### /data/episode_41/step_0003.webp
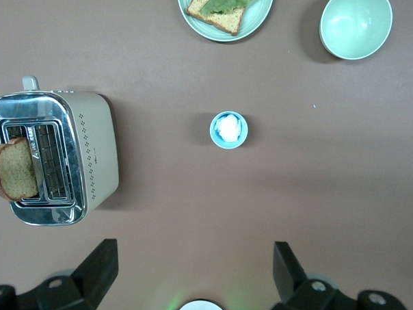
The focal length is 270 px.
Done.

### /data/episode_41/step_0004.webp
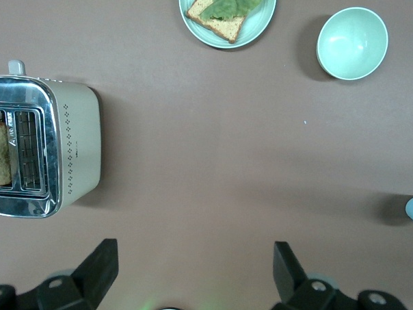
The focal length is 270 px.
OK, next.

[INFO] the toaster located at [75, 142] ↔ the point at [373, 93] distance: 62.7 cm.
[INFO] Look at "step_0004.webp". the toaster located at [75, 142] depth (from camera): 50.5 cm.
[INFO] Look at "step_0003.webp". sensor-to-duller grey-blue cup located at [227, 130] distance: 59.3 cm.
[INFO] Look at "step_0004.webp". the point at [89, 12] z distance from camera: 57.9 cm.
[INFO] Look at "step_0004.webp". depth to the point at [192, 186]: 63.6 cm.
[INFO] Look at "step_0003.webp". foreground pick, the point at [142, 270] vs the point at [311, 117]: The point at [311, 117].
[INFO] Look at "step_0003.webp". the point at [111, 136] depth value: 60.4 cm.
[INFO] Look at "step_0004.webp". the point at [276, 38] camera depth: 56.3 cm.
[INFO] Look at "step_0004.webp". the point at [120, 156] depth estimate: 63.4 cm.
